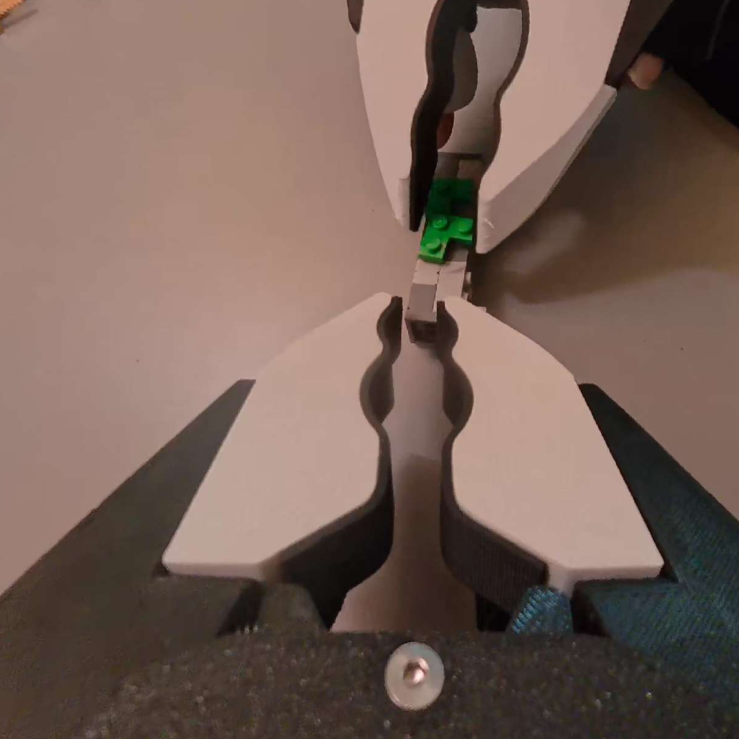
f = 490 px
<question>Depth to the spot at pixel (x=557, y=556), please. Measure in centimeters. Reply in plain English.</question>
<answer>In this image, the depth of the spot at pixel (x=557, y=556) is roughly 6.4 centimeters.</answer>
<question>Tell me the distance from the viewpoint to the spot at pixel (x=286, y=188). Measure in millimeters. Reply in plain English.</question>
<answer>The spot at pixel (x=286, y=188) has a depth from the camera of 205 millimeters.</answer>
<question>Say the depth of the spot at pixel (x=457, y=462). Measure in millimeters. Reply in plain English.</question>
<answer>The spot at pixel (x=457, y=462) appears at a camera distance of 78 millimeters.</answer>
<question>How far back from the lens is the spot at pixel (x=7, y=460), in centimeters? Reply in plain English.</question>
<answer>The camera sees the spot at pixel (x=7, y=460) at a depth of 19.5 centimeters.</answer>
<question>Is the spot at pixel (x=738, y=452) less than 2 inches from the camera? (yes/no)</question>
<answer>No.</answer>
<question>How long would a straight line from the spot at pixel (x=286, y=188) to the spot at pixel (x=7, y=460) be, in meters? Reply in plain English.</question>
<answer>The actual distance between the spot at pixel (x=286, y=188) and the spot at pixel (x=7, y=460) is close to 0.144 meters.</answer>
